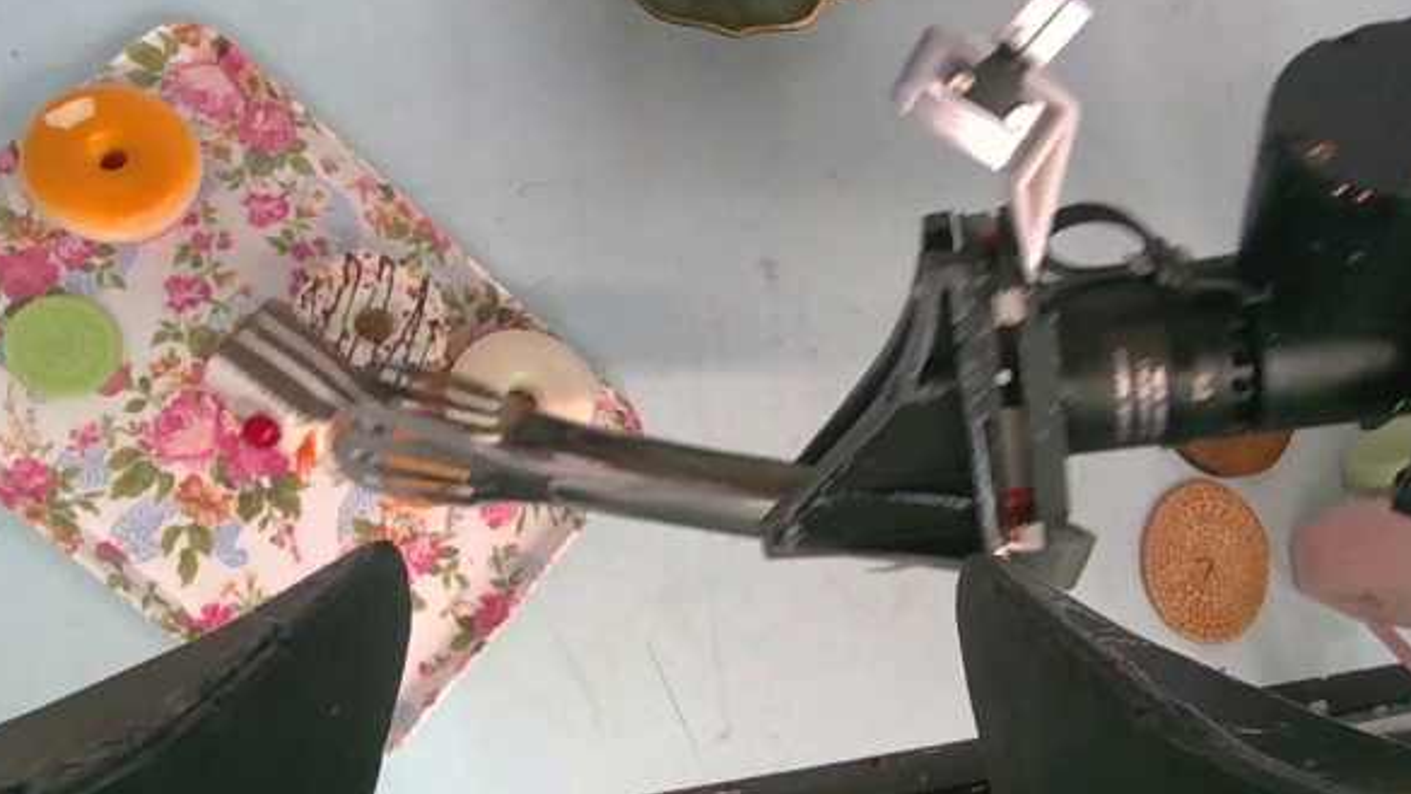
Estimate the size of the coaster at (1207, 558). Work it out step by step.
Actual size ≈ 10.1 cm
Edge pixels: (1205, 479), (1205, 643)
Size in the image = 643 - 479 = 164 px
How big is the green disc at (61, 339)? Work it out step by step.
Actual size ≈ 4.5 cm
Edge pixels: (61, 293), (61, 397)
Size in the image = 397 - 293 = 104 px
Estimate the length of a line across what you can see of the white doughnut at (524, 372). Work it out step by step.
Actual size ≈ 6.6 cm
Edge pixels: (471, 342), (603, 395)
Size in the image = sqrt((603 - 471)^2 + (395 - 342)^2) = 142 px
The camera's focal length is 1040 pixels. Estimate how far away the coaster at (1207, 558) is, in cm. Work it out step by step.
Distance from the camera = focal length * actual size / size in the image = 1040 * 10.1 / 164 = 64.0 cm
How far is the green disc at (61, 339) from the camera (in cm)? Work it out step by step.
Distance from the camera = focal length * actual size / size in the image = 1040 * 4.5 / 104 = 45.0 cm
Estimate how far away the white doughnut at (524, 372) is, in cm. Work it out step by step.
Distance from the camera = focal length * actual size / size in the image = 1040 * 6.6 / 142 = 48.3 cm
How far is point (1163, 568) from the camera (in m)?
0.626
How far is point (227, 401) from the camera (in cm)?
46.5
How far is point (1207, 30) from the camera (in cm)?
69.4
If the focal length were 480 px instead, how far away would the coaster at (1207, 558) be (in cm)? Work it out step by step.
Distance from the camera = focal length * actual size / size in the image = 480 * 10.1 / 164 = 29.6 cm
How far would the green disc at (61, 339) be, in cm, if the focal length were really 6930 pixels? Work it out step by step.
Distance from the camera = focal length * actual size / size in the image = 6930 * 4.5 / 104 = 299.9 cm
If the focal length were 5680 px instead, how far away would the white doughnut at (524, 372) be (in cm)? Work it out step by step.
Distance from the camera = focal length * actual size / size in the image = 5680 * 6.6 / 142 = 264.0 cm
